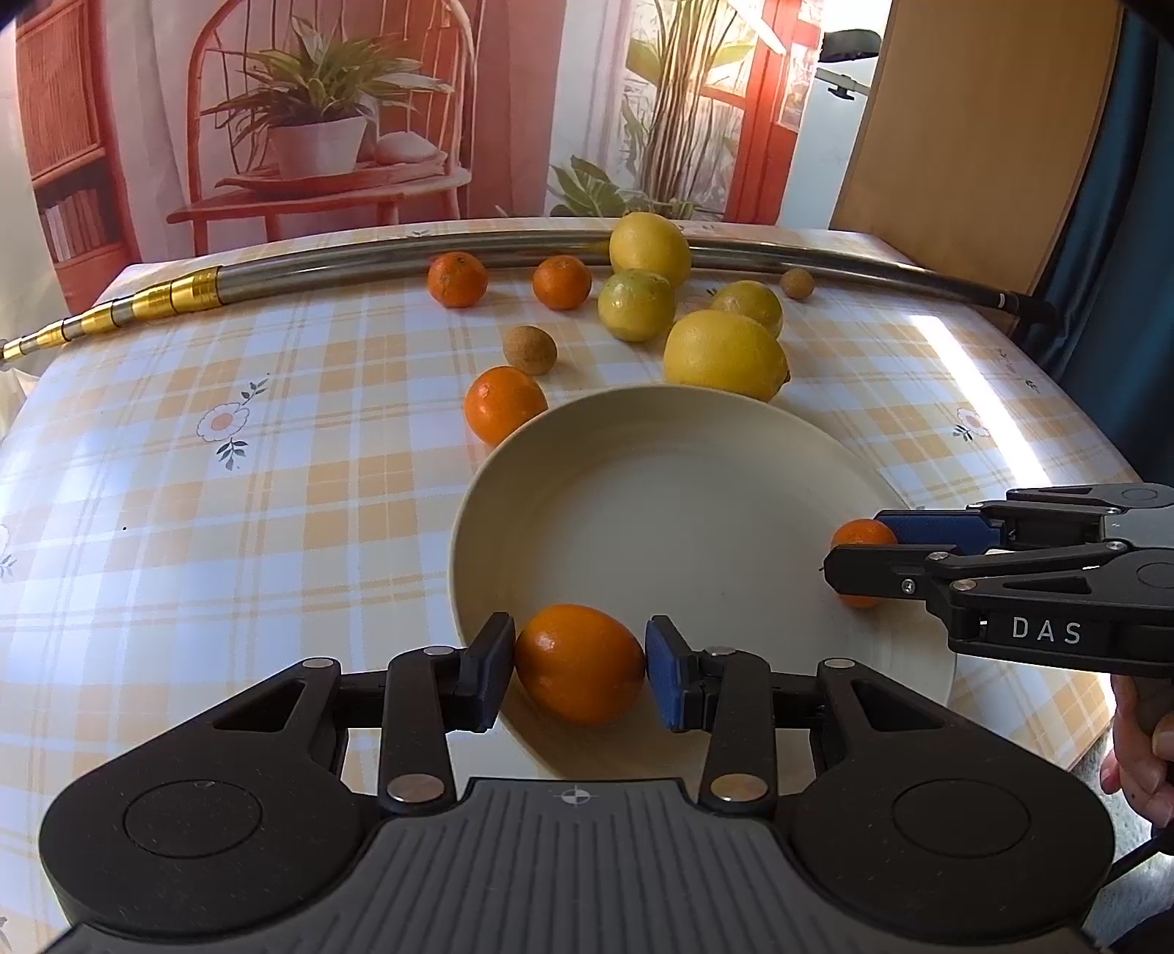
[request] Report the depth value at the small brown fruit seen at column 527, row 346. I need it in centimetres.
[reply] 27.6 centimetres
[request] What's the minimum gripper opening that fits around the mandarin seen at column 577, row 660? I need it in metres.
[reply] 0.035 metres
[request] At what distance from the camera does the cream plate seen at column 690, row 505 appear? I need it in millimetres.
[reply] 231 millimetres
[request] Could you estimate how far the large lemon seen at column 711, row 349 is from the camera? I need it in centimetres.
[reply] 25.2 centimetres
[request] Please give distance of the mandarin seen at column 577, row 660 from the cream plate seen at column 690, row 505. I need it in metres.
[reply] 0.116 metres
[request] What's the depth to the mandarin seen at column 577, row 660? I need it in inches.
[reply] 5.2 inches
